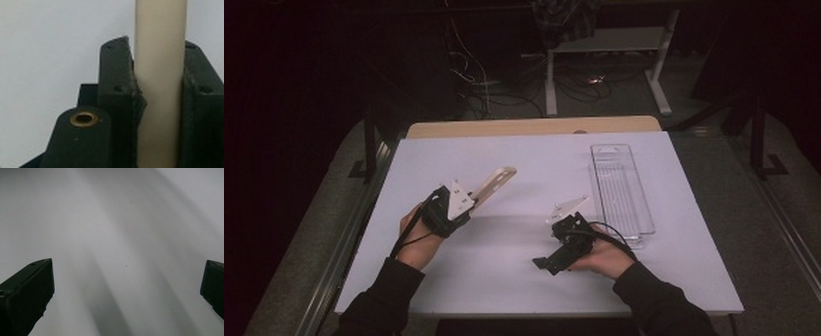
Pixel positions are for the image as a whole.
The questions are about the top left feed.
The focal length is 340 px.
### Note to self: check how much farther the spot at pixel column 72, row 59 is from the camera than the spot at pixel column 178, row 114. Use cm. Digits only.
16.7

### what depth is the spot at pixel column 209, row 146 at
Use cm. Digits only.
8.2

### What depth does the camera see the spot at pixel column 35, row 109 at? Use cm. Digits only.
25.2

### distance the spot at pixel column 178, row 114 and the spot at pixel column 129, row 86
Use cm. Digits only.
1.6

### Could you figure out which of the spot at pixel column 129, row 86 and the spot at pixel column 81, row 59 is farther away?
spot at pixel column 81, row 59

